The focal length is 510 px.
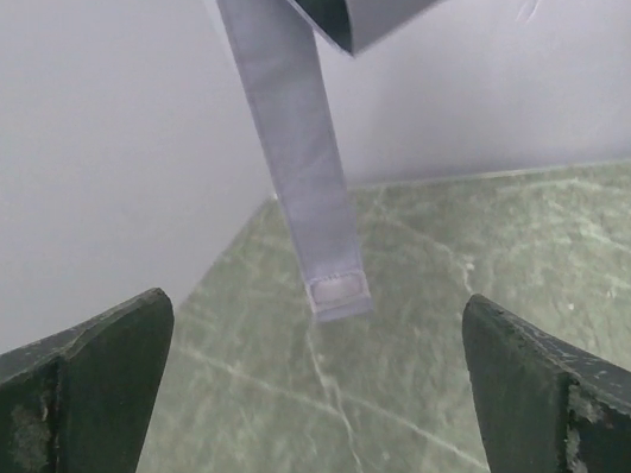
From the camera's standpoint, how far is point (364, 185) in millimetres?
881

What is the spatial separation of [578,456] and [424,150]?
2.445ft

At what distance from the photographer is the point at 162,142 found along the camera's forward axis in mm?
703

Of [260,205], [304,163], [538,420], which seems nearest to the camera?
[538,420]

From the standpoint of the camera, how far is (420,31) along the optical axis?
0.680 metres

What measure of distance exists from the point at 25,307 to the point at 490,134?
24.62 inches

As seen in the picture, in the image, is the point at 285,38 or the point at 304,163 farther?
the point at 304,163

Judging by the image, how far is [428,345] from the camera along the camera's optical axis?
0.500 metres

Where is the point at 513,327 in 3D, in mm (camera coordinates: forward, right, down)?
(110, 43, 20)

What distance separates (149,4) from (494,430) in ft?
2.362

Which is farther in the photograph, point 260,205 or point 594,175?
point 260,205

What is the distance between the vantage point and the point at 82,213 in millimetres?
597

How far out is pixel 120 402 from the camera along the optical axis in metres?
0.116

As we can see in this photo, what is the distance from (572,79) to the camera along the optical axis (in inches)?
25.34

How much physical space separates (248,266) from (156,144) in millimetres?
208

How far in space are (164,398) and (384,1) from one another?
0.528 m

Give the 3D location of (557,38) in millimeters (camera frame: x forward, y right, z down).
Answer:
(622, 300, -244)

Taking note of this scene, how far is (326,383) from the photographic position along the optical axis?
0.507 meters

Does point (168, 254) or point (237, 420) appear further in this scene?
point (168, 254)

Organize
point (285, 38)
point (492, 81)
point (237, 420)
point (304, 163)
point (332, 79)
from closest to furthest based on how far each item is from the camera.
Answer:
point (285, 38) → point (304, 163) → point (237, 420) → point (492, 81) → point (332, 79)

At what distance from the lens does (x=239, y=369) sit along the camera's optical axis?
1.870 feet

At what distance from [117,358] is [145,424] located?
0.089ft

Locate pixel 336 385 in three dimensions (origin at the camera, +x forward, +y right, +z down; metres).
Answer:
(0.500, 0.021, 0.146)
